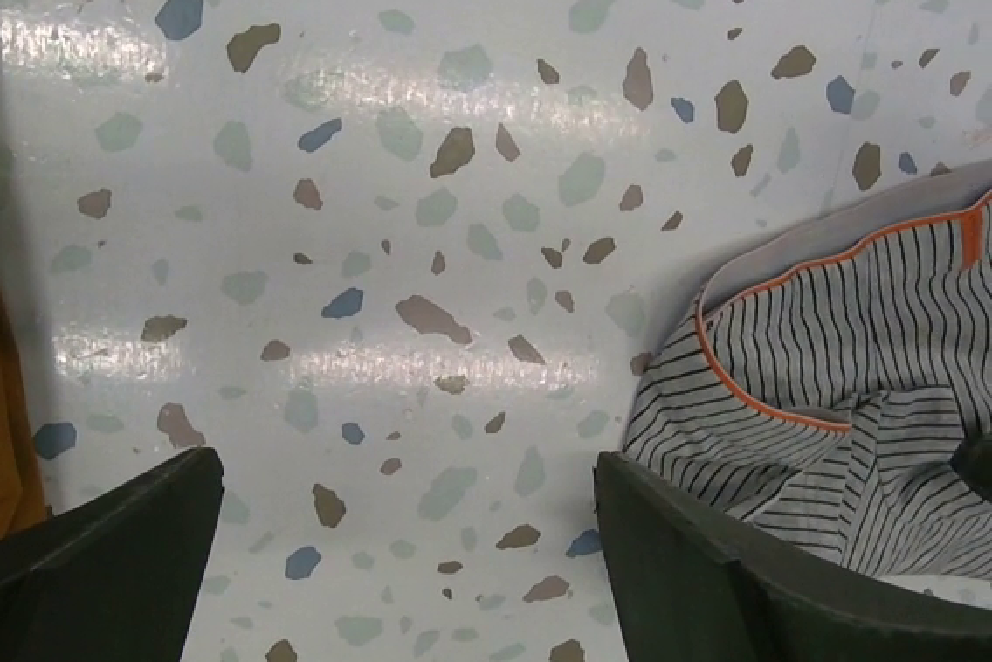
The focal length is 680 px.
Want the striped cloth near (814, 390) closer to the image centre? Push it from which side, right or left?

right

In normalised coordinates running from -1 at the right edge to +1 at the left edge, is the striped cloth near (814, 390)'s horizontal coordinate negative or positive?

negative

